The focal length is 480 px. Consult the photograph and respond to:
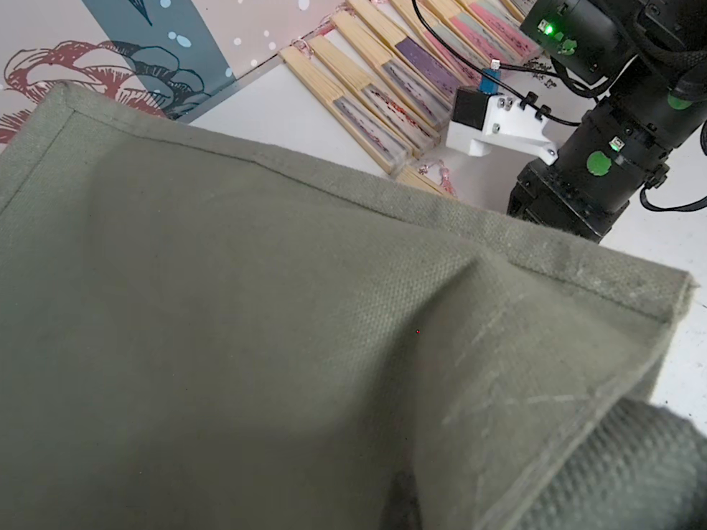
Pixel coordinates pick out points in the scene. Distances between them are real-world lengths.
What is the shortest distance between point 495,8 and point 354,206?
1.596 ft

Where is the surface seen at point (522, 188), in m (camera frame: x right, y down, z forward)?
(0.115, -0.048, 0.310)

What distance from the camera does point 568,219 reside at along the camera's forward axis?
300 mm

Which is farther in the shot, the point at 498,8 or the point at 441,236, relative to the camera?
the point at 498,8

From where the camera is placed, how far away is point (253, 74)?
0.553m

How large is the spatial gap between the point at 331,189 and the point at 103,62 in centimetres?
44.3

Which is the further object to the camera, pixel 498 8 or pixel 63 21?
pixel 498 8

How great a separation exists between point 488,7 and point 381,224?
1.622ft

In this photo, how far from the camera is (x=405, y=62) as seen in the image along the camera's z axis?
508 mm

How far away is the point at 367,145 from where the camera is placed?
469mm

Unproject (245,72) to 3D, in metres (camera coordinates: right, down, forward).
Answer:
(-0.125, -0.217, 0.585)

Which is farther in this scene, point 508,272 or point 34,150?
point 34,150

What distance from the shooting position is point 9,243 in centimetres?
20.9

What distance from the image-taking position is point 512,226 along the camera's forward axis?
0.377ft

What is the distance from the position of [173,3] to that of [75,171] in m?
0.358

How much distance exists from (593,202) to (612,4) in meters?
0.115

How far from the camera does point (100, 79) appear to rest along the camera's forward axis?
506 millimetres

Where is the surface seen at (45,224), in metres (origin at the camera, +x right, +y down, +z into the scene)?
(-0.118, -0.016, 0.208)

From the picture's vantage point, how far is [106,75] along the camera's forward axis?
506mm

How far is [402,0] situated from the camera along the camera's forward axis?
552 millimetres

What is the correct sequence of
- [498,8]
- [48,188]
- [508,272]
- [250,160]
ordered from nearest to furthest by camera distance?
[508,272]
[250,160]
[48,188]
[498,8]

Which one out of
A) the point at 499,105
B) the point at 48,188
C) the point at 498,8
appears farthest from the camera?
the point at 498,8

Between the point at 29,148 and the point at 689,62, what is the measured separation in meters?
0.308
